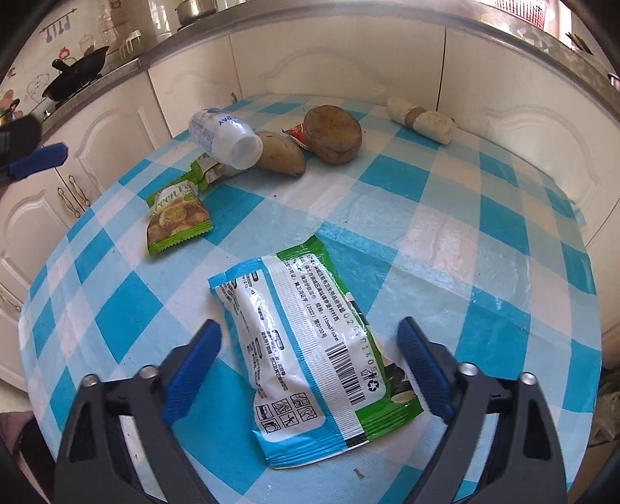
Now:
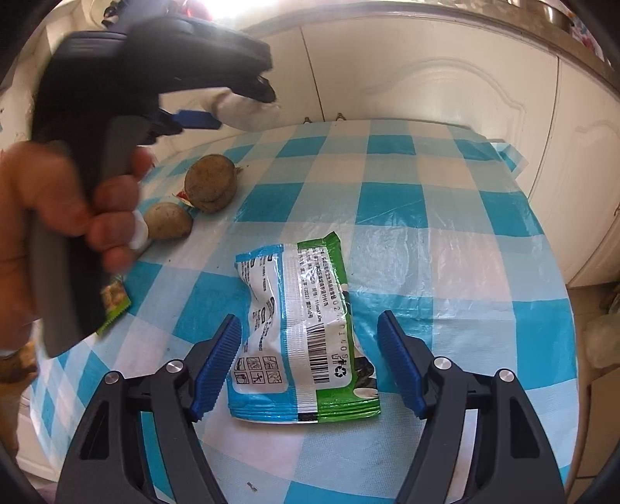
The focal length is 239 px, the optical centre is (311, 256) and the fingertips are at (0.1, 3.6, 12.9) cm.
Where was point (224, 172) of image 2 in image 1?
[350, 128]
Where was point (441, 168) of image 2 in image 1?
[536, 208]
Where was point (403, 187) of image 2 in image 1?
[512, 213]
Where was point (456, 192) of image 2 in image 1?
[546, 235]
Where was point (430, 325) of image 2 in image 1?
[527, 336]
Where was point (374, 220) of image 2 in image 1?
[492, 232]
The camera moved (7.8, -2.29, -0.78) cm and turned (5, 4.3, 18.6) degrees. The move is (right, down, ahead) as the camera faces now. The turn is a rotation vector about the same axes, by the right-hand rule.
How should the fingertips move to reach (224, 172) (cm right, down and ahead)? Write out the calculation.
In image 1: (350, 128)
Lens distortion: too large to triangulate
Depth ≈ 23.5 cm
Right of the camera ≈ -9.4 cm
Down from the camera ≈ -9.1 cm
Offset = (right, down, depth) − fingertips = (-9.4, -9.1, 23.5) − (0.1, 3.6, 12.9) = (-9.5, -12.7, 10.6) cm
Between the fingers? no
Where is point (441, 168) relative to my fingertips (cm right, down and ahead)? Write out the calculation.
In image 1: (536, 208)
Lens distortion: too large to triangulate
Depth ≈ 20.2 cm
Right of the camera ≈ 13.1 cm
Down from the camera ≈ -8.9 cm
Offset = (right, down, depth) − fingertips = (13.1, -8.9, 20.2) − (0.1, 3.6, 12.9) = (13.0, -12.5, 7.3) cm
Between the fingers? no
